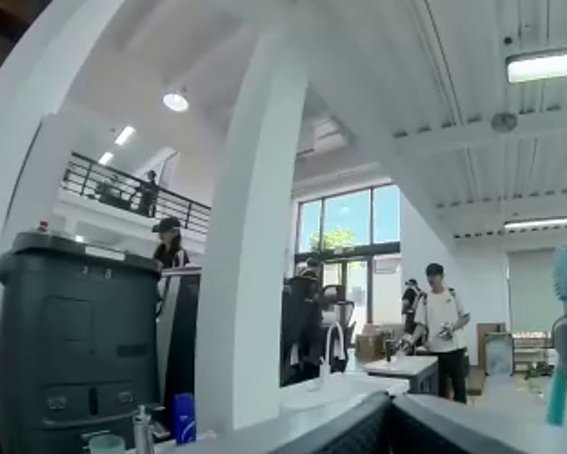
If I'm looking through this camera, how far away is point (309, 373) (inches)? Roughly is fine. 81 in
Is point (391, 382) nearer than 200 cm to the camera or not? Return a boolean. true
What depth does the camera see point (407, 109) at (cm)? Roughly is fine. 212 cm
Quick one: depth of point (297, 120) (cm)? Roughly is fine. 127 cm
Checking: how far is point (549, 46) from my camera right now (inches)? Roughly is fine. 43 in
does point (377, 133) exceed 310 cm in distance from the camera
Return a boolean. false
